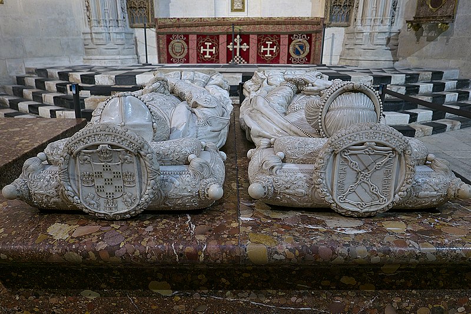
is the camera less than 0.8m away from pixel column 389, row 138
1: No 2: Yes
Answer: 1
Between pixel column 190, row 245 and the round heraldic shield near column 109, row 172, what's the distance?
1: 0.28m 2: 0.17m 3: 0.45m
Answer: 3
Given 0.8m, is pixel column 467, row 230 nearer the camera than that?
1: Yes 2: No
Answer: 2
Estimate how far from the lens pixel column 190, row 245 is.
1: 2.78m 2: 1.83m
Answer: 2
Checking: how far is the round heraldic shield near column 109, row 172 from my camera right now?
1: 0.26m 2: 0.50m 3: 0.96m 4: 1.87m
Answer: 4
